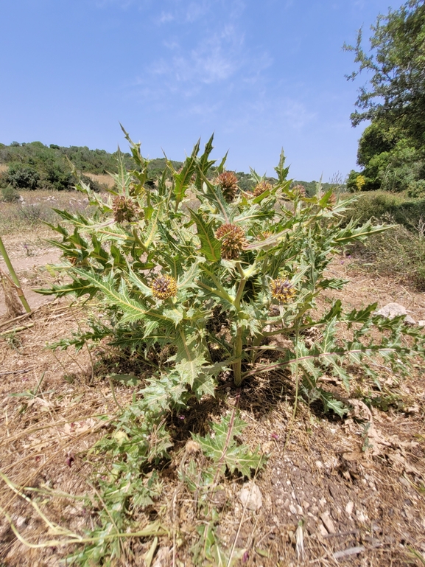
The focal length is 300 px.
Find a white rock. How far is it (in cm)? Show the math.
Position in the image: (395, 312)
Edges: (378, 309), (415, 321)
Apparent span = √((415 − 378)² + (321 − 309)²) = 39 px
Real span ≈ 16.2 cm
Depth = focal length × real span / apparent span = 300 × 16.2 / 39 = 124.6 cm
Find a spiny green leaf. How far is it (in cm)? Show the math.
Position in the image: (207, 238)
Edges: (191, 209), (216, 261)
Apparent span = √((216 − 191)² + (261 − 209)²) = 58 px
Real span ≈ 11.7 cm
Depth = focal length × real span / apparent span = 300 × 11.7 / 58 = 60.5 cm
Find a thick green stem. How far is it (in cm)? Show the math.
Position in the image: (238, 357)
Edges: (237, 386), (239, 327)
Apparent span = √((239 − 237)² + (386 − 327)²) = 59 px
Real span ≈ 16.3 cm
Depth = focal length × real span / apparent span = 300 × 16.3 / 59 = 82.9 cm
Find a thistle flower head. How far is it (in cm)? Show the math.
Position in the image: (231, 240)
Edges: (228, 223), (233, 259)
Apparent span = √((233 − 228)² + (259 − 223)²) = 36 px
Real span ≈ 8.1 cm
Depth = focal length × real span / apparent span = 300 × 8.1 / 36 = 67.5 cm
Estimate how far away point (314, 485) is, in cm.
67.3
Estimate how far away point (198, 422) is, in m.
0.810
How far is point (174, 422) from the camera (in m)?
0.815
